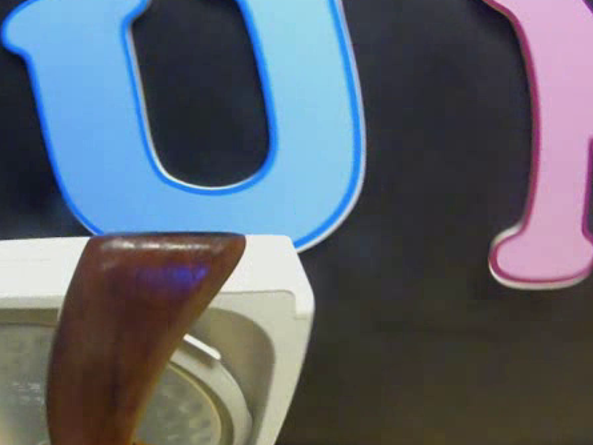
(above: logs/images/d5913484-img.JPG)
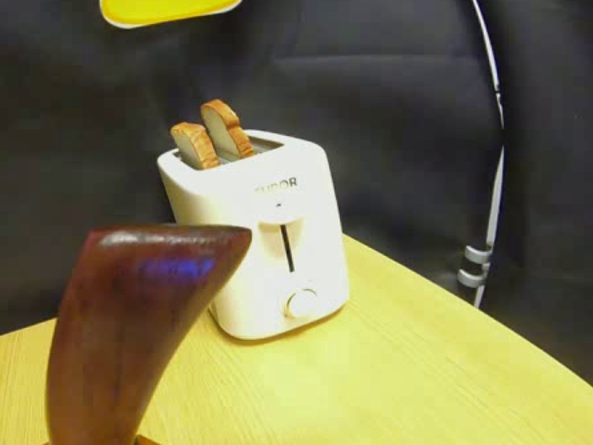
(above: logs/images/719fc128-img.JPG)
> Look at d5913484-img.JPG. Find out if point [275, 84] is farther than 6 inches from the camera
yes
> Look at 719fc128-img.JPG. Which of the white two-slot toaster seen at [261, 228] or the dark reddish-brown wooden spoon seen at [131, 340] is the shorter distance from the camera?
the dark reddish-brown wooden spoon
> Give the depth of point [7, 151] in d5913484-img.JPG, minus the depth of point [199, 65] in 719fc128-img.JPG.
-3.6 inches
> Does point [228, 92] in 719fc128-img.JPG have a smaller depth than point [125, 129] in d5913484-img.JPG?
no
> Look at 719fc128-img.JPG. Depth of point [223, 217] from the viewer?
12.0 inches
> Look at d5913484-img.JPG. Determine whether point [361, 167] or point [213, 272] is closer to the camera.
point [213, 272]
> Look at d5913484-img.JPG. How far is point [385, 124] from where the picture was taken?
12.3 inches
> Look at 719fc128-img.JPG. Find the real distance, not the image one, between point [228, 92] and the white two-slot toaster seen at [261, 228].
9.0 inches
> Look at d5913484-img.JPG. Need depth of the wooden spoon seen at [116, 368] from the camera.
2.8 inches
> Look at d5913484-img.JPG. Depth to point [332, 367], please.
16.1 inches
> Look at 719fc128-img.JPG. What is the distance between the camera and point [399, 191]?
22.2 inches
